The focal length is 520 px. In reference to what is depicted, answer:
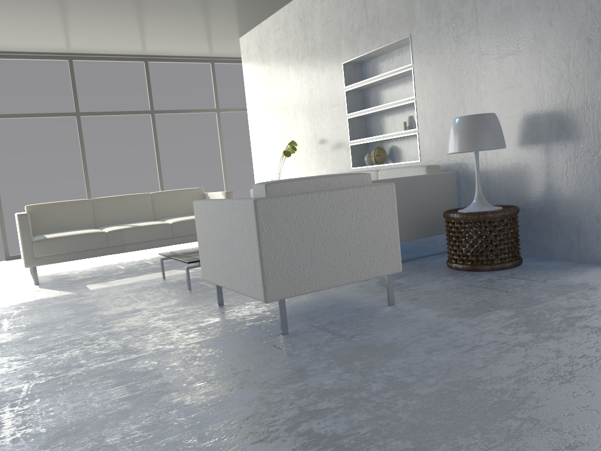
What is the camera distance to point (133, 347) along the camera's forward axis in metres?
2.27

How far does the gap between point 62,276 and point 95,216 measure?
71 centimetres

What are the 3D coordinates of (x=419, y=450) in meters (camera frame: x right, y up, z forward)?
(0.28, -0.53, 1.23)

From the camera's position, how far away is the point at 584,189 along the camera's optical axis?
3.00m

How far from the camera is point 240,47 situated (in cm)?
717

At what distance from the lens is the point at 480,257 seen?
10.1ft

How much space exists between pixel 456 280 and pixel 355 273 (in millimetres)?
828

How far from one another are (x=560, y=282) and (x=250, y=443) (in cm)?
198

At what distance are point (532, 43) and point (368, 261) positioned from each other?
183cm

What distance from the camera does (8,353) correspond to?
7.79 feet

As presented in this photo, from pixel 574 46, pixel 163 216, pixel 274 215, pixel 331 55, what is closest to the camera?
pixel 274 215

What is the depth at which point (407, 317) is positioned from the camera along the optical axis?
2.30 metres

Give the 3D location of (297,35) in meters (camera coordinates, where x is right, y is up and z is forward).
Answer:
(-0.03, 2.00, 5.47)

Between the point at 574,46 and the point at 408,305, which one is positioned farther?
the point at 574,46

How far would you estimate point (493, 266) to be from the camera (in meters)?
3.06

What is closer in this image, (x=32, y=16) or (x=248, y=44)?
(x=32, y=16)

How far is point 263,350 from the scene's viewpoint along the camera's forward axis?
80.8 inches

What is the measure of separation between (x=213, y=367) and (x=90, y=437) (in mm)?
534

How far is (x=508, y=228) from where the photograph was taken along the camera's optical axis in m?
3.07

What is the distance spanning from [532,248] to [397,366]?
79.1 inches

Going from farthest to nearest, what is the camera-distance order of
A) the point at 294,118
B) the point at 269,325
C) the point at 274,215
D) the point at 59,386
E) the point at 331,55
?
1. the point at 294,118
2. the point at 331,55
3. the point at 269,325
4. the point at 274,215
5. the point at 59,386

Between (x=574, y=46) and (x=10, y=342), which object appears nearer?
(x=10, y=342)

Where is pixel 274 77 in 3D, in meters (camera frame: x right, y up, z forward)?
(-0.29, 1.71, 6.01)
